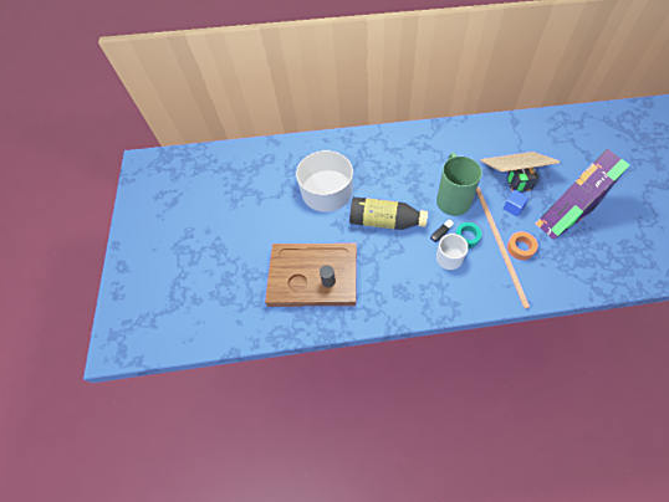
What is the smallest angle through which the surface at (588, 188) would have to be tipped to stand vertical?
41°

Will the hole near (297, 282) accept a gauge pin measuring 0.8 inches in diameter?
yes

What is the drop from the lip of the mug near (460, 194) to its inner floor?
3.5 inches

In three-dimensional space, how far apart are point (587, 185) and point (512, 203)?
5.2 inches

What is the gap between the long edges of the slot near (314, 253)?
0.9 inches

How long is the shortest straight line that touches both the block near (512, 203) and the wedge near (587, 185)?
1.4 inches

